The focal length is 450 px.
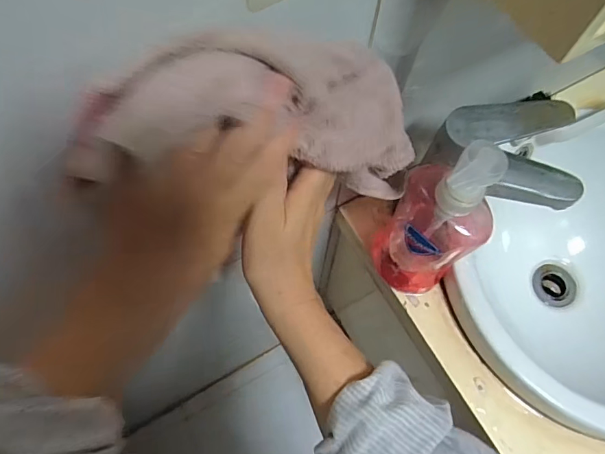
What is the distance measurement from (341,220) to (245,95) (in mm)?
341

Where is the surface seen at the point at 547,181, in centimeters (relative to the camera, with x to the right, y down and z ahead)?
(21.8, -4.0, 39.5)

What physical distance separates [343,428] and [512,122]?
0.888 feet

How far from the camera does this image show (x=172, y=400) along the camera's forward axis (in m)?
1.237

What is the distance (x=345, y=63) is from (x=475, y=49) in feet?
1.185

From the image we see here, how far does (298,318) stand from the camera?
304mm

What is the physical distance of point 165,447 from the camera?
3.962 ft

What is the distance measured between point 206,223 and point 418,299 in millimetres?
313

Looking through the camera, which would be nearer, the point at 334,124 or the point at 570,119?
the point at 334,124

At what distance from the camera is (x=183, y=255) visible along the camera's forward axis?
0.904ft

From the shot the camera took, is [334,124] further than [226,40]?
Yes

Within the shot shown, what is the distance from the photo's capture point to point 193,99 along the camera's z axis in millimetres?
209

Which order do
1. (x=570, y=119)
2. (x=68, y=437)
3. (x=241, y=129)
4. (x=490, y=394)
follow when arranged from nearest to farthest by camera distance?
1. (x=68, y=437)
2. (x=241, y=129)
3. (x=570, y=119)
4. (x=490, y=394)

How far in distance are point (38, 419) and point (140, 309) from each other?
81 mm

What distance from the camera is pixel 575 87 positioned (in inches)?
24.17

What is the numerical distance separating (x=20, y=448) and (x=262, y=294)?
6.04 inches

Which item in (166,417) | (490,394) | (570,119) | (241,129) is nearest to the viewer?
(241,129)

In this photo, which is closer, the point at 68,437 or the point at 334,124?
the point at 68,437

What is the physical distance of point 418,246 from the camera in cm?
41.1

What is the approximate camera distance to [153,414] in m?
1.206

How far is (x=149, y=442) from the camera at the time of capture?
119.4cm

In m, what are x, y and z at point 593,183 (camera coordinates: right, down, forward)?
(0.422, -0.064, 0.644)

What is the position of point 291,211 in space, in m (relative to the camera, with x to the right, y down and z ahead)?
(-0.008, -0.011, 0.304)
